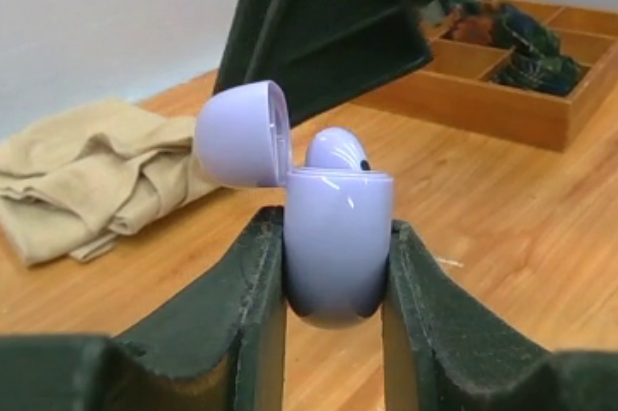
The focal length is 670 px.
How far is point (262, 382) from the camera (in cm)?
9.8
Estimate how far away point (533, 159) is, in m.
0.58
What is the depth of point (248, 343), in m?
0.09
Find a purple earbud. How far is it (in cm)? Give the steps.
Pixel: (338, 207)
Endpoints: (243, 86), (380, 302)
Size in pixels = √((380 - 243)² + (302 - 86)²) = 256 px
Physical size ≈ 4.8 cm
Depth = focal length × physical size / size in pixels = 670 × 4.8 / 256 = 12.6 cm
